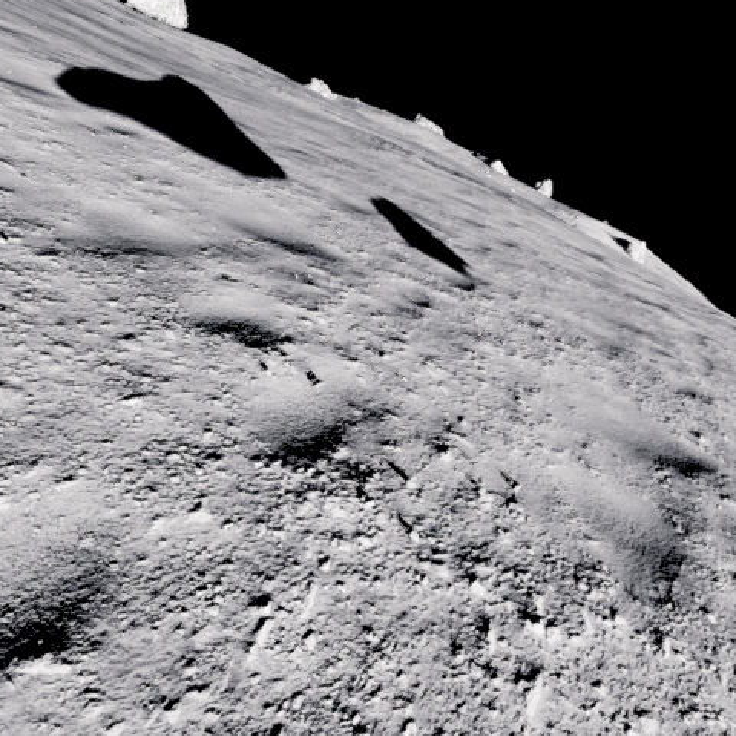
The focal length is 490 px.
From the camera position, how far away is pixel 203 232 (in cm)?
437

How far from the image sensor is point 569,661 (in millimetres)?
2174

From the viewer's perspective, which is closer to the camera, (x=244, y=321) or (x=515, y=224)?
(x=244, y=321)

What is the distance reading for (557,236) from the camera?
13.6 m

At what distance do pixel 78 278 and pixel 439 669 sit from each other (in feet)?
9.55

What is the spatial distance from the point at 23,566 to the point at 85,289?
1850mm

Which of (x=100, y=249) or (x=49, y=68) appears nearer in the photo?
(x=100, y=249)

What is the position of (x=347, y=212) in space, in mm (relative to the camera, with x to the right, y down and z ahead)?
(-288, -2231, 6897)

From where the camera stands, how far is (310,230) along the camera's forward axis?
220 inches

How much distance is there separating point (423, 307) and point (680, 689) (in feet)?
11.7

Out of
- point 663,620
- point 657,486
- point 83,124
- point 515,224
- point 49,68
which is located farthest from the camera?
point 515,224

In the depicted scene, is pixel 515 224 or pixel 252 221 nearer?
pixel 252 221

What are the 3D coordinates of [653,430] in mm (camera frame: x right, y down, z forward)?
(2776, 591, 4718)

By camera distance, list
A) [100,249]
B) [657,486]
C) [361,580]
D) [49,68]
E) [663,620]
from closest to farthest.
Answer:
[361,580] < [663,620] < [100,249] < [657,486] < [49,68]

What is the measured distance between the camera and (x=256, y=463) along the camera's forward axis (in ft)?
7.90

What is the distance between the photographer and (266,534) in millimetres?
2107

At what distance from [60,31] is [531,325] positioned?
1094cm

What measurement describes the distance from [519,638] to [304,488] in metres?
1.15

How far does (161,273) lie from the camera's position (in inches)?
138

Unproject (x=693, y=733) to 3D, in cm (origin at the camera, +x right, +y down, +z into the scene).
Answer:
(138, 154, 212)

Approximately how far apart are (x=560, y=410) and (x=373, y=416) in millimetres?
2014

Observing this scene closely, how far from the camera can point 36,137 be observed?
15.1 feet

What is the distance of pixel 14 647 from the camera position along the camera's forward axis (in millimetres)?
1480
